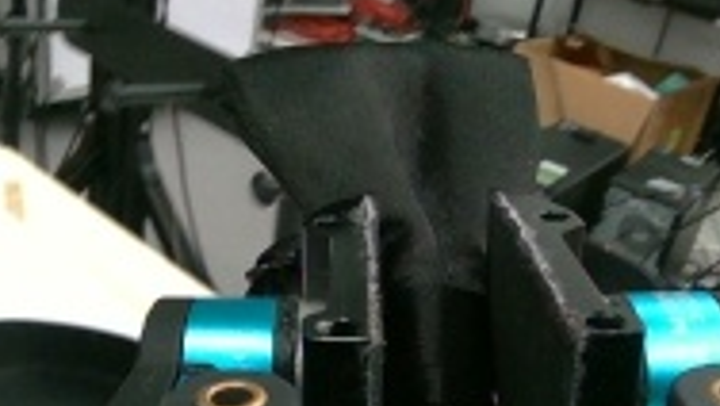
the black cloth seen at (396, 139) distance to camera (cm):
13
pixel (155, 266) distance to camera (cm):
51
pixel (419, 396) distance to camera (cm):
11
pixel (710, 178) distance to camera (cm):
172
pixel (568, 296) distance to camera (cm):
8
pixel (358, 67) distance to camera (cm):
13
